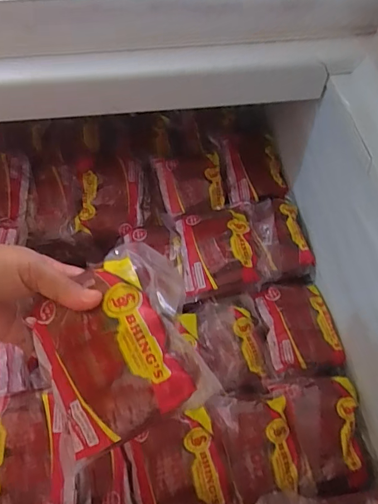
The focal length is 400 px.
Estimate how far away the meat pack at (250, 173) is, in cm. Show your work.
Opposite edges: (239, 133), (258, 201)
Actual span ≈ 11.5 cm
Span in the image = sqrt((258 - 239)^2 + (201 - 133)^2) = 71 px
Distance = focal length * actual span / span in the image = 400 * 11.5 / 71 = 64.8 cm
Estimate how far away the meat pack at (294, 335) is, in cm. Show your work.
Opposite edges: (287, 284), (311, 373)
Actual span ≈ 12.0 cm
Span in the image = sqrt((311 - 287)^2 + (373 - 284)^2) = 92 px
Distance = focal length * actual span / span in the image = 400 * 12.0 / 92 = 52.2 cm
